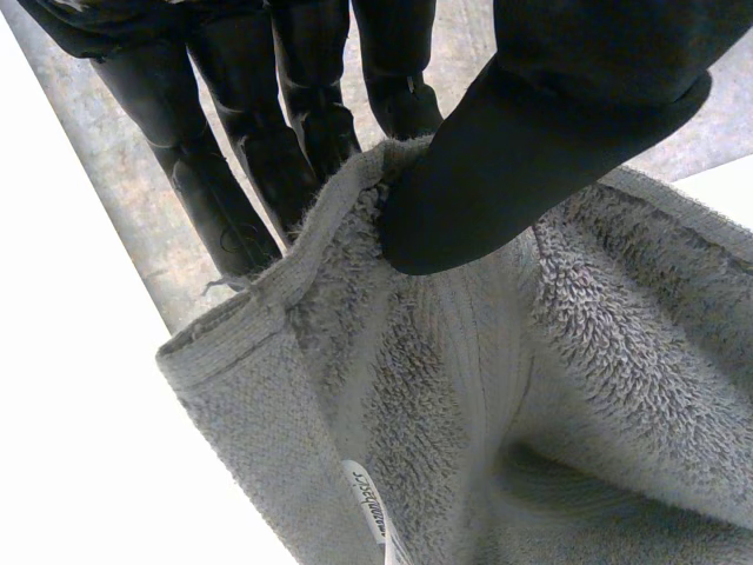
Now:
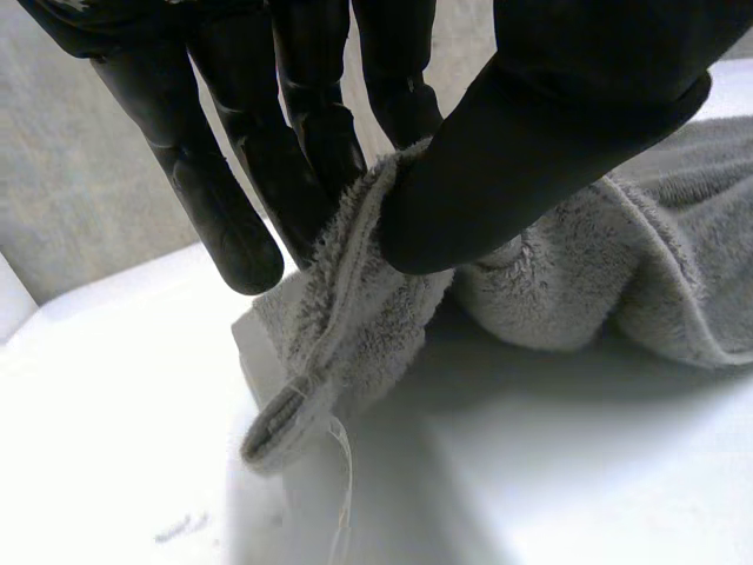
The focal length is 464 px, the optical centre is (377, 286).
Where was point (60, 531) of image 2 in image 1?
out of view
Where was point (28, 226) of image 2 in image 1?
[182, 286]
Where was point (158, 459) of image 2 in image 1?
out of view
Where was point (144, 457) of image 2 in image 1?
out of view
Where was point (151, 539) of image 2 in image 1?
out of view
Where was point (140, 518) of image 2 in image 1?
out of view
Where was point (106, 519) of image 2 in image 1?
out of view
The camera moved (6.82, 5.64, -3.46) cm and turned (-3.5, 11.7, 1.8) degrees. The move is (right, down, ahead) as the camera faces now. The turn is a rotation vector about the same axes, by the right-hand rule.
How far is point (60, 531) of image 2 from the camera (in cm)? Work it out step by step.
In image 1: out of view, so can't triangulate
Depth ~ 24.2 cm
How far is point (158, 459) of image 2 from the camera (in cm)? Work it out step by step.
In image 1: out of view, so can't triangulate
Depth ~ 27.0 cm
